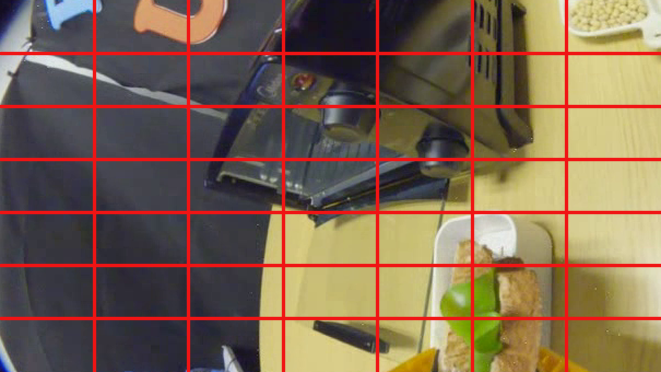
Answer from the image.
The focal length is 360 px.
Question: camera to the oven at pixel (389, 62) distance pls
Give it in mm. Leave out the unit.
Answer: 185

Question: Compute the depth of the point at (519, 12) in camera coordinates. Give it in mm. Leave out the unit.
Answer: 286

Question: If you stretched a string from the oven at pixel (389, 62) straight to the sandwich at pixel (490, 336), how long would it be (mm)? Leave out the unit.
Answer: 162

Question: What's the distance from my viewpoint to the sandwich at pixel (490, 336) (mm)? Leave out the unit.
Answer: 92

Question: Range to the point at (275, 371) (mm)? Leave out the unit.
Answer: 713

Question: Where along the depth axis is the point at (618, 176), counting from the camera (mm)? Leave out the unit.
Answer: 158

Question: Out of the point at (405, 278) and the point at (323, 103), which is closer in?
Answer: point at (323, 103)

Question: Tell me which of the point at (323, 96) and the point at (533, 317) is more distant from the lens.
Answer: point at (323, 96)

